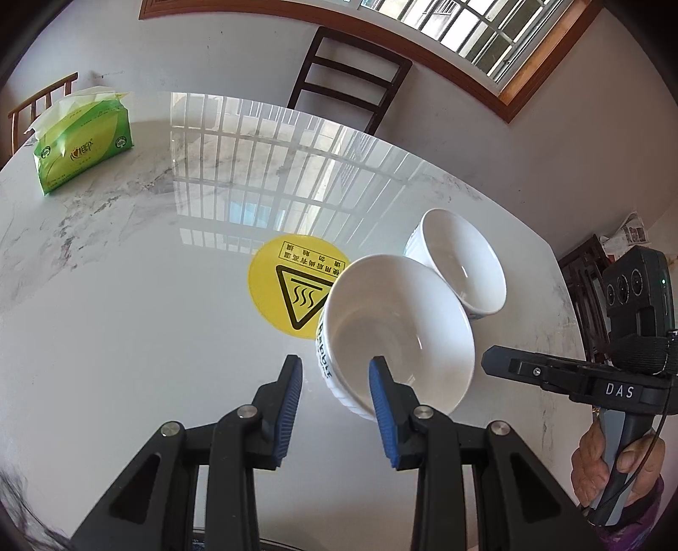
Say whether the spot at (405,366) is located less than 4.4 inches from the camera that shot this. no
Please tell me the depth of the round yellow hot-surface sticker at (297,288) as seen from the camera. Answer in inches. Maybe 8.2 inches.
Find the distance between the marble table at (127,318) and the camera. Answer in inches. I'd say 5.7 inches.
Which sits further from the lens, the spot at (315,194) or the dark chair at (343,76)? It's the dark chair at (343,76).
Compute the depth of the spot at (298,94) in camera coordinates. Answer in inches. Approximately 26.8 inches.
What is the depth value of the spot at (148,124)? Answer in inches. The camera is 9.1 inches from the spot at (148,124).
